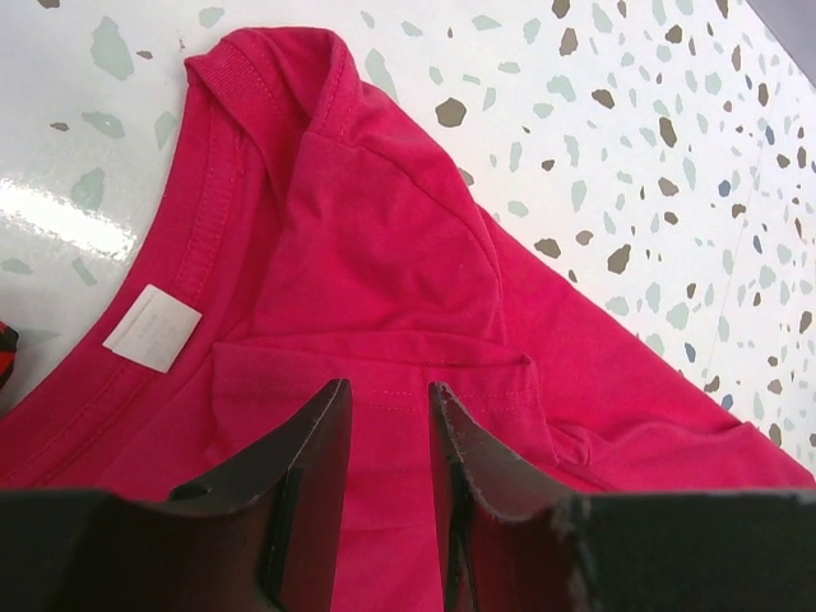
### What lateral correction lines the TCP up with the pink cloth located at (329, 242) (centimetres)? Round it. Digits only. Count right as positive.
-3

### How far to go forward till I'm level with the pink cloth (centimetres)? Round it. Digits only.
8

